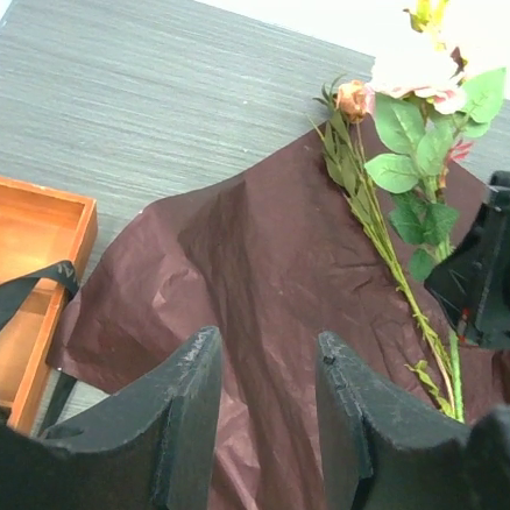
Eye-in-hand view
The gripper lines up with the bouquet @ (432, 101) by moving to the right.
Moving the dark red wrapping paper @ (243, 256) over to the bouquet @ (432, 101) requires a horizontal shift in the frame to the right.
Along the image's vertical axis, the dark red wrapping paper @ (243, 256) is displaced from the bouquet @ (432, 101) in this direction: down.
